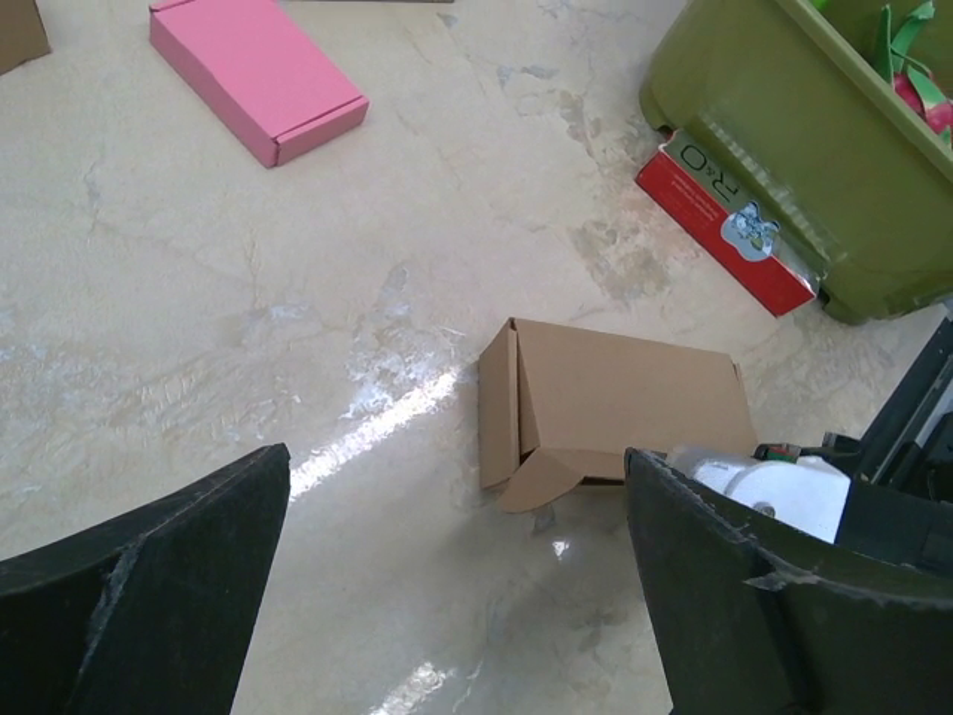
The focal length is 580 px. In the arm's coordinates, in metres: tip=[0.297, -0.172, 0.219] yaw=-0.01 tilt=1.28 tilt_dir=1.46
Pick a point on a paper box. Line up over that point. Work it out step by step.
Paper box: pixel (687, 182)
Going straight down, the gripper lands at: (347, 549)
Offset right in the image ~ 0.253 m
Offset up in the image ~ 0.309 m
Image right, in the arm's axes = (cos(yaw), sin(yaw)) = (cos(-0.01), sin(-0.01)) = (1.000, -0.010)
Image up, in the arm's axes = (-sin(yaw), cos(yaw)) = (0.010, 1.000)
Move = offset right * image right + offset up * image up = 0.253 * (1.000, -0.010) + 0.309 * (0.010, 1.000) = (0.256, 0.306) m
New position = tip + move = (0.297, -0.172) + (0.256, 0.306) = (0.553, 0.134) m
Distance to move = sqrt(0.256**2 + 0.306**2) = 0.399 m
Lined up before the move (within 0.02 m)? 0.399 >= 0.02, so no
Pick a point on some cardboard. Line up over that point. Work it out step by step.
Cardboard: pixel (24, 43)
Going straight down, the gripper lands at: (347, 549)
Offset right in the image ~ -0.226 m
Offset up in the image ~ 0.284 m
Image right, in the arm's axes = (cos(yaw), sin(yaw)) = (cos(-0.01), sin(-0.01)) = (1.000, -0.010)
Image up, in the arm's axes = (-sin(yaw), cos(yaw)) = (0.010, 1.000)
Move = offset right * image right + offset up * image up = -0.226 * (1.000, -0.010) + 0.284 * (0.010, 1.000) = (-0.223, 0.286) m
New position = tip + move = (0.297, -0.172) + (-0.223, 0.286) = (0.074, 0.114) m
Distance to move = sqrt((-0.223)**2 + 0.286**2) = 0.363 m
Lined up before the move (within 0.02 m)? 0.363 >= 0.02, so no
